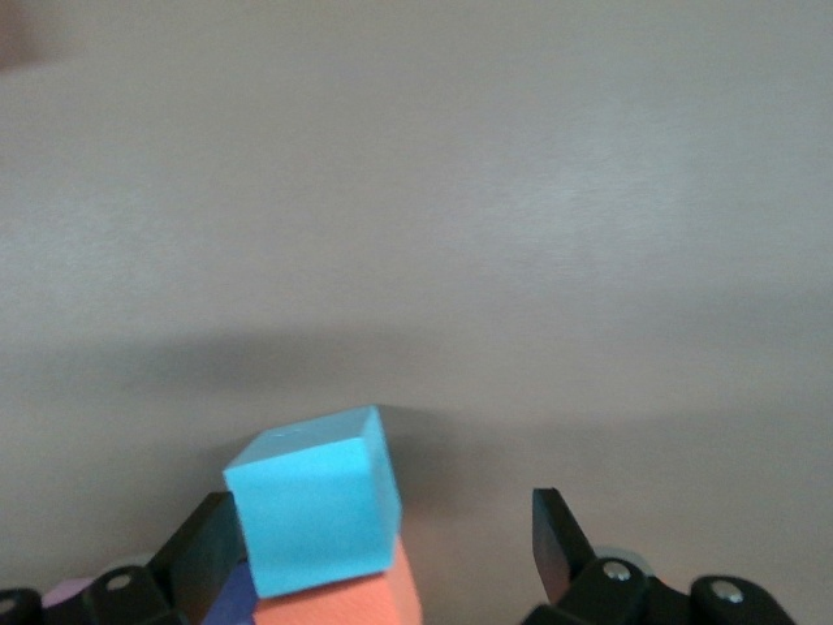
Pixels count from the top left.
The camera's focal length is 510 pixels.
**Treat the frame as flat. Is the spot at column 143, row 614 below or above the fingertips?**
Below.

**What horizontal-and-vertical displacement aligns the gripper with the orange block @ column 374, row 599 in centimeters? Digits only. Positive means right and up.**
(-1, -6)

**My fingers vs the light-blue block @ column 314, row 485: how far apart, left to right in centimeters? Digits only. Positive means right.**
-3

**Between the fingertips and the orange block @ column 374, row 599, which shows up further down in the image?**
The orange block @ column 374, row 599.

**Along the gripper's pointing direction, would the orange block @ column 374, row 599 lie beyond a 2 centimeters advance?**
Yes.

